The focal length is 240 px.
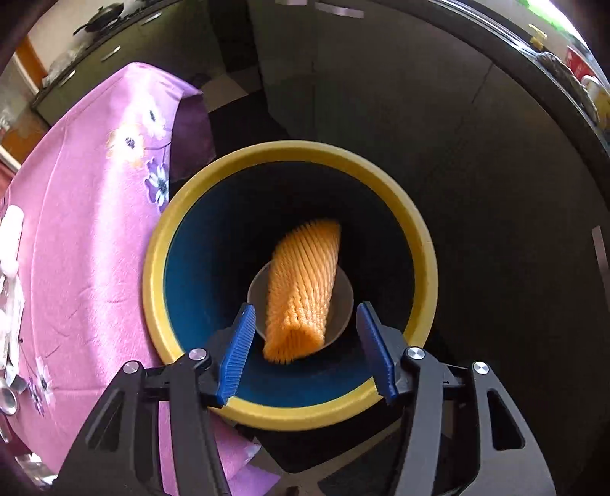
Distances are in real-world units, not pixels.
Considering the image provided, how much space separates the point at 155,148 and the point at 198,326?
0.210 meters

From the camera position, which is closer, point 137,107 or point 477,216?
point 137,107

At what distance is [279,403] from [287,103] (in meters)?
0.903

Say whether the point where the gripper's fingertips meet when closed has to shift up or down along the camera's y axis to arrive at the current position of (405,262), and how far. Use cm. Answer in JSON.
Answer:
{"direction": "up", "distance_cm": 2.8}

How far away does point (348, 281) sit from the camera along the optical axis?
284 mm

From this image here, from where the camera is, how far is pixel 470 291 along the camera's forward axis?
42.7 centimetres

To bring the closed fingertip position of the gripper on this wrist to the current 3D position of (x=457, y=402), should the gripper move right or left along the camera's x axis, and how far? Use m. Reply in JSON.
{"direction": "right", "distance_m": 0.057}

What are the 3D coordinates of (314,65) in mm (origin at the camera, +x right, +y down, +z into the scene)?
(30, -478, 464)

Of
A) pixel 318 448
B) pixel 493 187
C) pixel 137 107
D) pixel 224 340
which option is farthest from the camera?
pixel 318 448

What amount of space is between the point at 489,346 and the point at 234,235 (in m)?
0.628

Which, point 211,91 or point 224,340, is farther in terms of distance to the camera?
point 211,91

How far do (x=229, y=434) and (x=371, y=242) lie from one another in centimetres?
23.7

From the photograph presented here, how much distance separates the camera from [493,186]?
10.13 inches

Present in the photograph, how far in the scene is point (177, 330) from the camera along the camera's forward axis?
16.2 centimetres

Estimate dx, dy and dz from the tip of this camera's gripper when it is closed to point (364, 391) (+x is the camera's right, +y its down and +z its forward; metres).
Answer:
(0.040, 0.057, 0.005)

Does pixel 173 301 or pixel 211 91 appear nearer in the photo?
pixel 173 301

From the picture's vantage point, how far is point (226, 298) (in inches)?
10.27

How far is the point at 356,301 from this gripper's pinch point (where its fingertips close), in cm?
16.3

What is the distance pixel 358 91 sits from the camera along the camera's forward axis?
0.408m

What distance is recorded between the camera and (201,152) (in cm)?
47.7

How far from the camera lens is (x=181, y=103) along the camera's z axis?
33.2 centimetres

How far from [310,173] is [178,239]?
0.133 metres

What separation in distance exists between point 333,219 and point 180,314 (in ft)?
0.573

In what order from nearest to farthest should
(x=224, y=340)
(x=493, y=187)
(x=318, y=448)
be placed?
(x=224, y=340)
(x=493, y=187)
(x=318, y=448)

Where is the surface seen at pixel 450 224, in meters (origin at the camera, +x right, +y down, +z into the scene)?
(0.294, -0.055, 0.398)

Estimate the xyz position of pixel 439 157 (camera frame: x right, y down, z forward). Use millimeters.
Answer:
(238, -163, 334)

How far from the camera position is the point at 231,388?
0.072 meters
